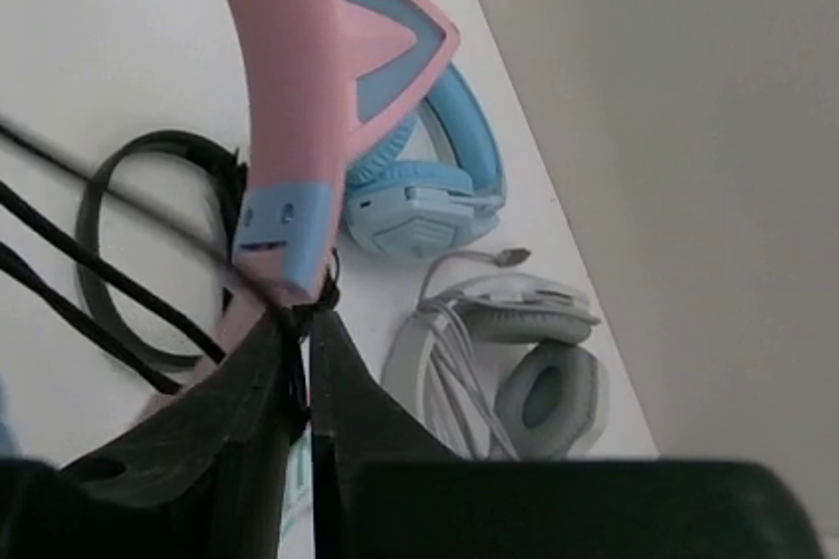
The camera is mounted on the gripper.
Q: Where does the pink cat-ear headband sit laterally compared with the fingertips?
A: 0.7cm right.
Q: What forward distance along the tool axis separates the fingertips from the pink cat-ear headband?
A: 4.7cm.
